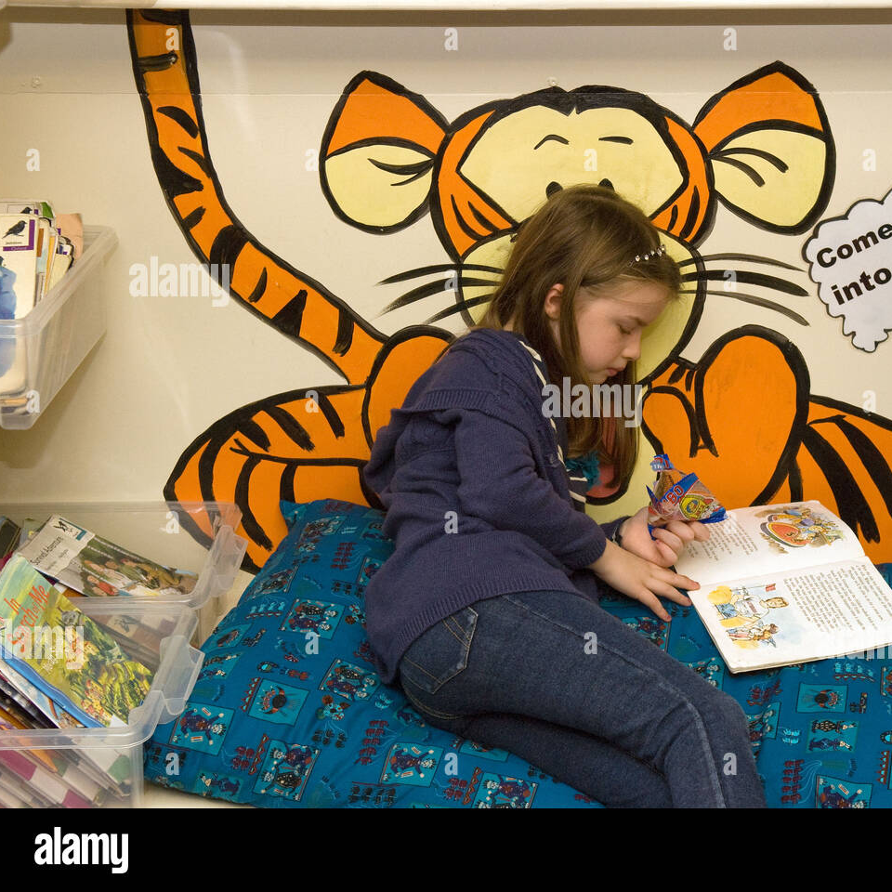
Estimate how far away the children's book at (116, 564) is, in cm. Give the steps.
Edges: (36, 530), (185, 594)
Actual size ≈ 24.0 cm
Apparent size = √((185 − 36)² + (594 − 530)²) = 162 px
Focal length ≈ 1170 px
Distance = focal length × actual size / apparent size = 1170 × 24.0 / 162 = 173.3 cm
